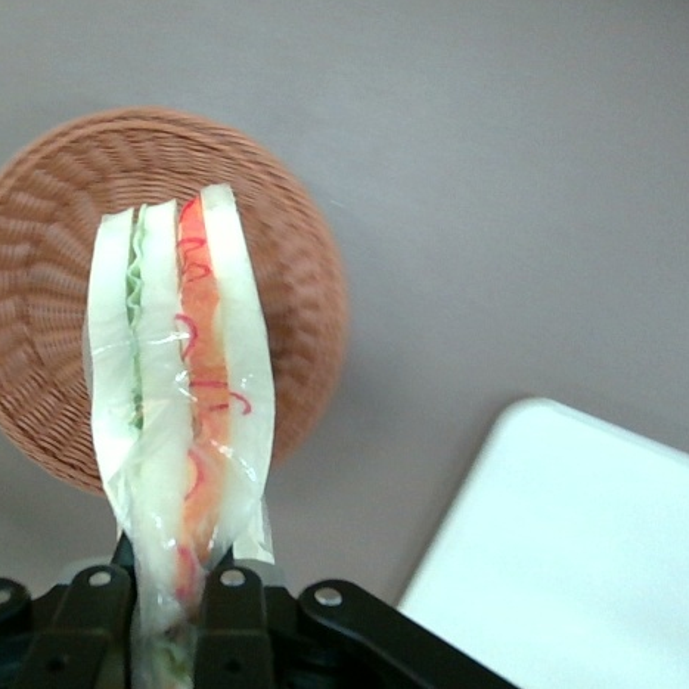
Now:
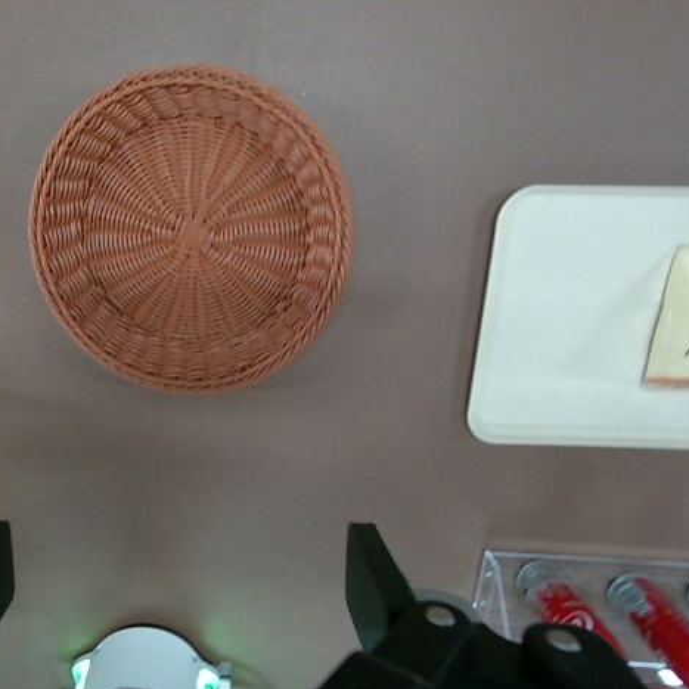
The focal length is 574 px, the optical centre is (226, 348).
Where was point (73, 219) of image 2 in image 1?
[23, 240]
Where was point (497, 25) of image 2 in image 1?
[572, 213]
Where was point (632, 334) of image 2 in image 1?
[604, 602]
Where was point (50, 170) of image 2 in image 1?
[12, 178]
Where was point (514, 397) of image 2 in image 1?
[450, 622]
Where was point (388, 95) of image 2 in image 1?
[428, 240]
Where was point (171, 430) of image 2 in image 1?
[53, 513]
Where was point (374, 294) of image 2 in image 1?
[334, 450]
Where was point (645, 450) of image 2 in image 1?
out of view
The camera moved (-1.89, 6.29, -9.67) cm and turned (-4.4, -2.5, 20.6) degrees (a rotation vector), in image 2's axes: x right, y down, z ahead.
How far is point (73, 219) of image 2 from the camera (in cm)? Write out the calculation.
Same point in image 1: (23, 240)
Lens distortion: small
With the camera's turn undone = (23, 240) rotated by (4.4, 2.5, -20.6) degrees = (15, 271)
Disparity in x = 15 - 73 = -58 px
Pixels from centre = 15 - 226 = -211 px
Depth = (focal length × move right - pixels from centre × move ahead) / disparity = (574 × (-1.89) - (-211) × (-9.67)) / (-58) = (-1084.86 - 2040.37) / (-58) = -3125.23 / (-58) = 53.9 cm
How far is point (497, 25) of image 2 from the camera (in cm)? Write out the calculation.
Same point in image 1: (572, 213)
Lens distortion: small
With the camera's turn undone = (572, 213) rotated by (4.4, 2.5, -20.6) degrees = (535, 37)
Disparity in x = 535 - 497 = 38 px
Pixels from centre = 535 - 226 = 309 px
Depth = (focal length × move right - pixels from centre × move ahead) / disparity = (574 × (-1.89) - 309 × (-9.67)) / 38 = (-1084.86 - (-2988.03)) / 38 = 1903.17 / 38 = 50.1 cm
